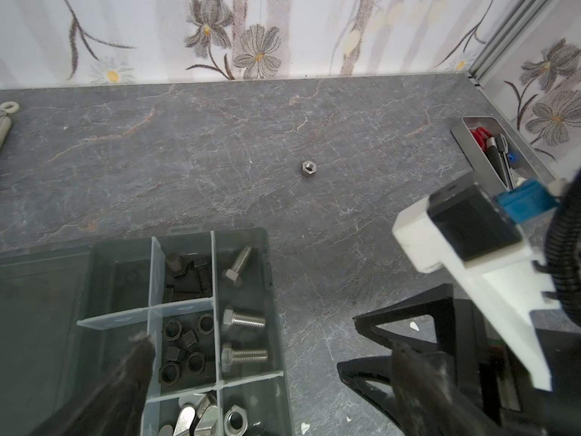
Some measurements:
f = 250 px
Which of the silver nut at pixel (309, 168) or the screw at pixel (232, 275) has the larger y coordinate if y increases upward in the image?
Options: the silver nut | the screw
the silver nut
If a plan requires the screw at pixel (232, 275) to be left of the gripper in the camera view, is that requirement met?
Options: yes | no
yes
